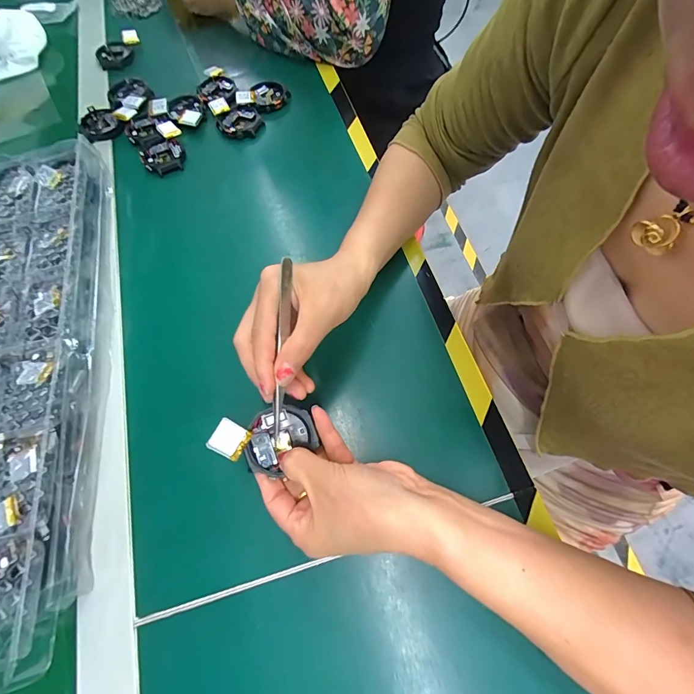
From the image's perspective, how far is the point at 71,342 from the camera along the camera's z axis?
1.046ft

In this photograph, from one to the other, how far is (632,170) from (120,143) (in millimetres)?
532

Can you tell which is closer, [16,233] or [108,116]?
[16,233]

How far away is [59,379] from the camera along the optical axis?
0.977 feet

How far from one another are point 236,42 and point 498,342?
602 mm

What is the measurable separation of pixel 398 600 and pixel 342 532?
0.085 metres

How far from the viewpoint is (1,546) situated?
0.253 metres

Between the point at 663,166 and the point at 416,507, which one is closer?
the point at 663,166

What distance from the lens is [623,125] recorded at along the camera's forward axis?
190 millimetres

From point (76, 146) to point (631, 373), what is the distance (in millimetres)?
517

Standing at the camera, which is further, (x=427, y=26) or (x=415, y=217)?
(x=427, y=26)

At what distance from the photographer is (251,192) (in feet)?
1.384

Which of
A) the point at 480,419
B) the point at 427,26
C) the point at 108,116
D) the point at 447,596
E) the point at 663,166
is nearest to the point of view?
the point at 663,166

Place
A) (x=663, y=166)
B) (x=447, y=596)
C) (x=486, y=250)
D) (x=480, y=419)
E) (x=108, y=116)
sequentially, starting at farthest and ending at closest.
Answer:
(x=486, y=250), (x=108, y=116), (x=480, y=419), (x=447, y=596), (x=663, y=166)

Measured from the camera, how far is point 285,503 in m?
0.250

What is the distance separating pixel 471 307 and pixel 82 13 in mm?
781

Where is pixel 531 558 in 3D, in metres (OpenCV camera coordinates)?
(0.104, 0.119, 0.210)

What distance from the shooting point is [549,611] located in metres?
0.202

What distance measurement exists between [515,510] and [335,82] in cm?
53.3

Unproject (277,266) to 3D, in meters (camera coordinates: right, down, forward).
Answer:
(-0.047, -0.055, 0.253)

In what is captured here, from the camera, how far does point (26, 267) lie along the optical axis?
13.54 inches

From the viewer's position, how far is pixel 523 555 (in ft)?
0.693

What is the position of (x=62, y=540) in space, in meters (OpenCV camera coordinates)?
(-0.194, 0.133, 0.257)
